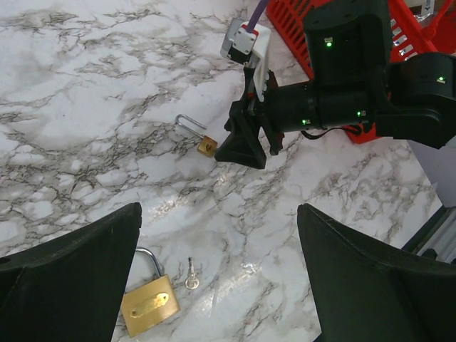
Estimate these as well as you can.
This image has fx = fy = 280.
In this image, is the padlock seen at <149, 304> less than 600 mm from the tips of the fingers?
A) Yes
B) No
A
How far do I shift left or right to line up with the small silver key seen at <192, 281>?
A) right by 46 mm
B) left by 46 mm
B
What is the forward (approach-axis) distance from the jaw tips to the small silver key seen at <192, 281>?
A) 100 mm
B) 55 mm
B
